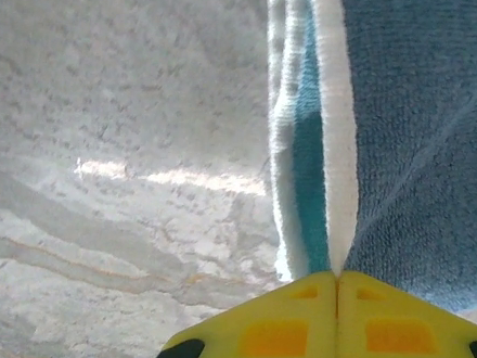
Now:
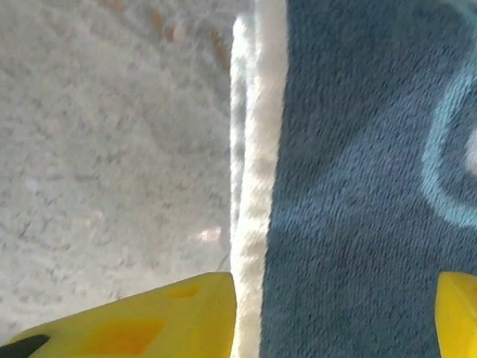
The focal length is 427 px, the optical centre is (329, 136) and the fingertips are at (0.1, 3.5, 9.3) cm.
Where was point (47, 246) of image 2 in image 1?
[120, 147]
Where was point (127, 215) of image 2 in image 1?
[185, 121]
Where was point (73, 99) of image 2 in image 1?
[138, 18]
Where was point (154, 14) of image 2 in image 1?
out of view
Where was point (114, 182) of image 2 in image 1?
[173, 92]
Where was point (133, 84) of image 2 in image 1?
[188, 5]
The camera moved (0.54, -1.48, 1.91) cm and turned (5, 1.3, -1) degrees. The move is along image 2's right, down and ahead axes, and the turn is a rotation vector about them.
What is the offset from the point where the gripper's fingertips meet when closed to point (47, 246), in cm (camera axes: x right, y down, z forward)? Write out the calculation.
Same point in image 1: (120, 147)
Lens distortion: small
With the camera's turn undone = (120, 147) rotated by (-5, -1.3, 1) degrees = (106, 181)
Parallax in y = 181 − 246 = -65 px
Pixels from centre = 181 − 136 = 45 px
Depth = (focal length × move down − pixels from centre × move ahead) ÷ parallax = (427 × (-1.48) − 45 × 1.91) ÷ (-65) = (-631.96 − 85.95) ÷ (-65) = -717.91 ÷ (-65) = 11.0 cm
Right of the camera ≈ -7.4 cm
Down from the camera ≈ 2.9 cm
Offset = (right, down, depth) − fingertips = (-7.4, 2.9, 11.0) − (0.1, 3.5, 9.3) = (-7.5, -0.6, 1.7) cm
Would closing now pinch that exact spot? no
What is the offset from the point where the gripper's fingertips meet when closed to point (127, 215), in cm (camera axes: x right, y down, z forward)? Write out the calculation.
Same point in image 1: (185, 121)
Lens distortion: small
With the camera's turn undone = (185, 121) rotated by (-5, -1.3, 1) degrees = (174, 156)
Parallax in y = 156 − 215 = -59 px
Pixels from centre = 156 − 136 = 20 px
Depth = (focal length × move down − pixels from centre × move ahead) ÷ parallax = (427 × (-1.48) − 20 × 1.91) ÷ (-59) = (-631.96 − 38.2) ÷ (-59) = -670.16 ÷ (-59) = 11.4 cm
Right of the camera = (x − centre x) × depth ÷ focal length = (127 − 329) × 11.4 ÷ 427 = -5.4 cm
Down from the camera = (y − centre y) × depth ÷ focal length = (215 − 136) × 11.4 ÷ 427 = 2.1 cm
Offset = (right, down, depth) − fingertips = (-5.4, 2.1, 11.4) − (0.1, 3.5, 9.3) = (-5.5, -1.4, 2.1) cm
Would closing now pinch that exact spot? no
